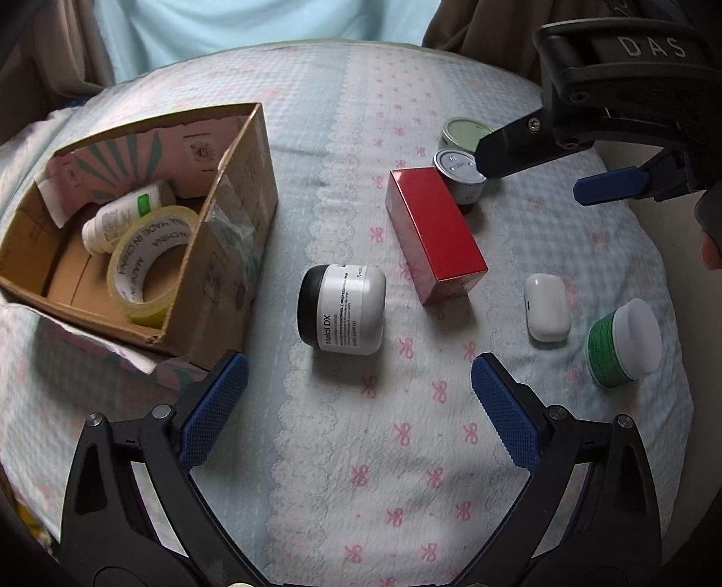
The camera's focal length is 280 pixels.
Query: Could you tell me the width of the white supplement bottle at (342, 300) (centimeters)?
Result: About 4.8cm.
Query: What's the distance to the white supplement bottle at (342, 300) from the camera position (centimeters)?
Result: About 15.0cm.
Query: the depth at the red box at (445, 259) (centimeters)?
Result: About 17.6cm.
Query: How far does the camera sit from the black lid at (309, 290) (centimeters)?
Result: About 15.5cm.
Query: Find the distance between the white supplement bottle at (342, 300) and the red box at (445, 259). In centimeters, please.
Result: About 7.4cm.
